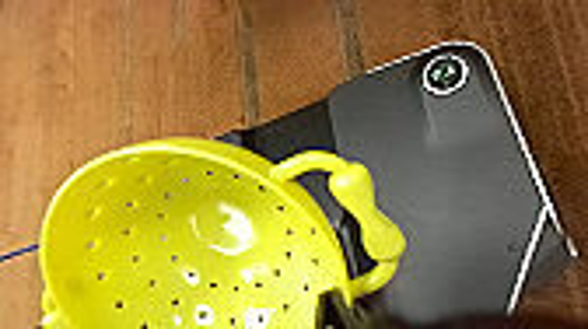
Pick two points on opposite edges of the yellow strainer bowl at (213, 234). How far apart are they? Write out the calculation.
True size ≈ 15.7 cm
Edges: (43, 234), (400, 234)
Size in pixels = 400 − 43 = 357 px
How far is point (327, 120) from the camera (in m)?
0.526
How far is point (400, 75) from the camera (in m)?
0.457
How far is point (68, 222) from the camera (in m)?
0.139
